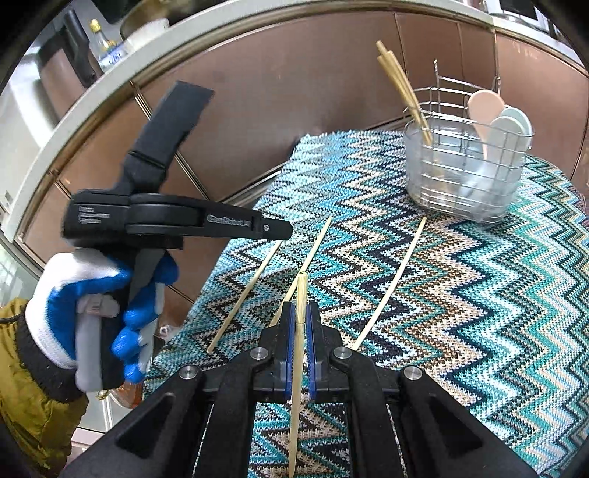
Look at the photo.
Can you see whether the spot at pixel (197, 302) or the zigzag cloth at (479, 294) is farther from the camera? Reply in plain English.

In terms of distance to the camera, between the spot at pixel (197, 302) and the zigzag cloth at (479, 294) the larger belongs to the spot at pixel (197, 302).

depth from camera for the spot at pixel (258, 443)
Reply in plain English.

The z-distance from the camera to the spot at pixel (258, 443) is 6.0 inches.

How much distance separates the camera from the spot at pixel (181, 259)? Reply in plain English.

Along the camera's viewing axis, the spot at pixel (181, 259) is 21.0 inches out.

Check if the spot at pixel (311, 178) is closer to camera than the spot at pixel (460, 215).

nope

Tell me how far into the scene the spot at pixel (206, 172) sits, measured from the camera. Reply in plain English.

The distance from the camera to the spot at pixel (206, 172) is 16.4 inches.

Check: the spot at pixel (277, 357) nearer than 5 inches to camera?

yep

